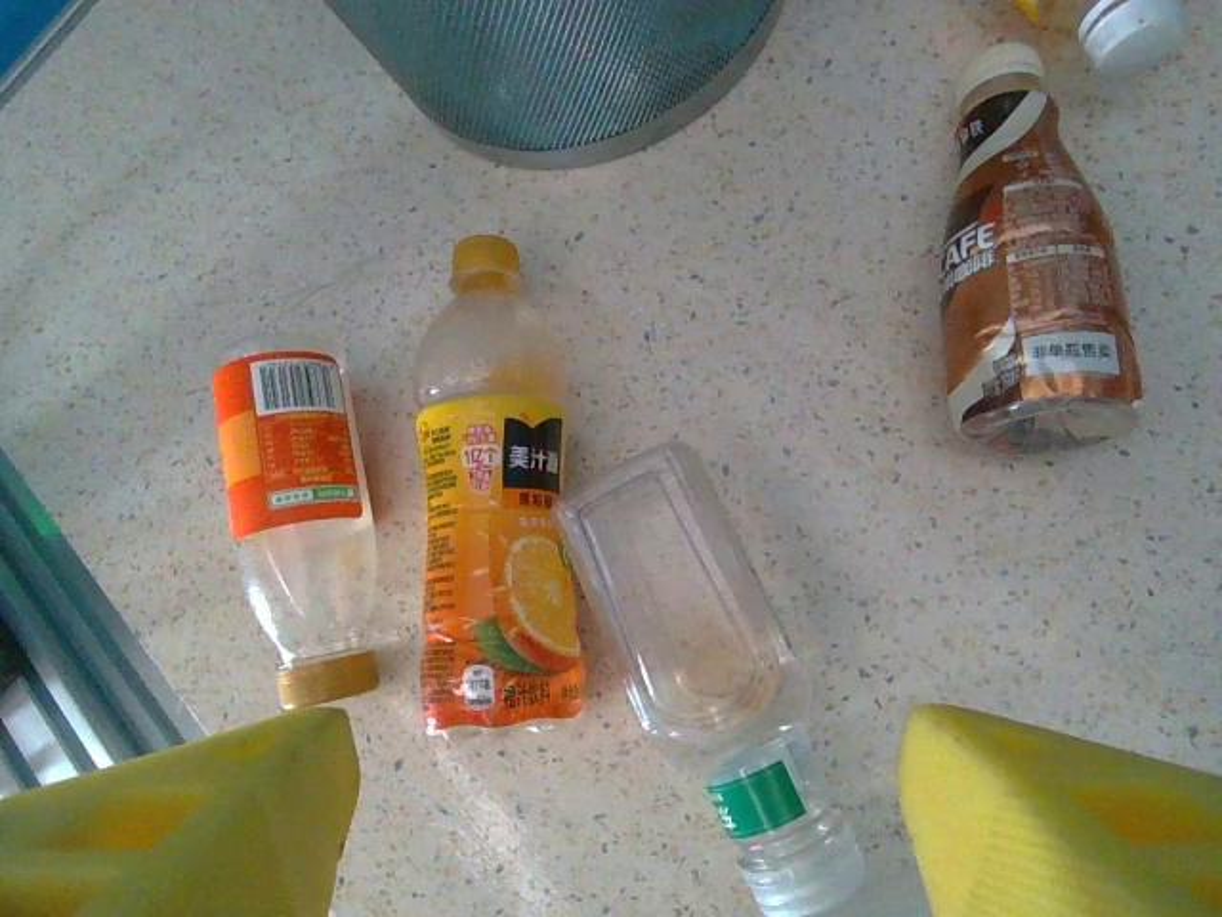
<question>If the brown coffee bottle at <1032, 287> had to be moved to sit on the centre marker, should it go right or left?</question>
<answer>left</answer>
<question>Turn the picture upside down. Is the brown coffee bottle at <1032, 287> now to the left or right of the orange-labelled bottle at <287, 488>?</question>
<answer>left</answer>
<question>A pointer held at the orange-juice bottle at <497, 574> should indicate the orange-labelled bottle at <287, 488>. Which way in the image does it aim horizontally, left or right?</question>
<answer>left</answer>
